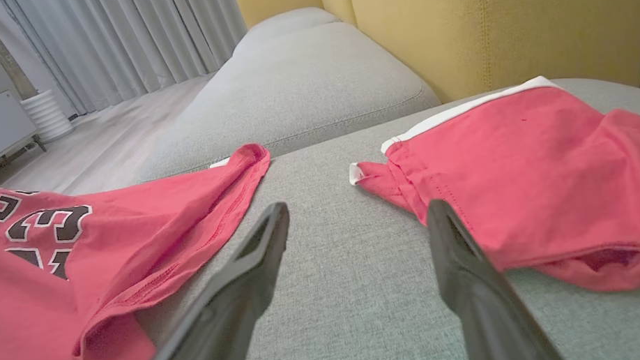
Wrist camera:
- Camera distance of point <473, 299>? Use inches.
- The camera is 2.9 in from point <473, 299>.
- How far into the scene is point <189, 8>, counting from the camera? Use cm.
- Point <189, 8> sits about 326.4 cm away.
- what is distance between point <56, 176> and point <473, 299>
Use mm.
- Looks like 2471 mm.
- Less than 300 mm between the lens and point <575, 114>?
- Yes
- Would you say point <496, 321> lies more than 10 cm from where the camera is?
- No
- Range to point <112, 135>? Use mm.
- 2453 mm from the camera.
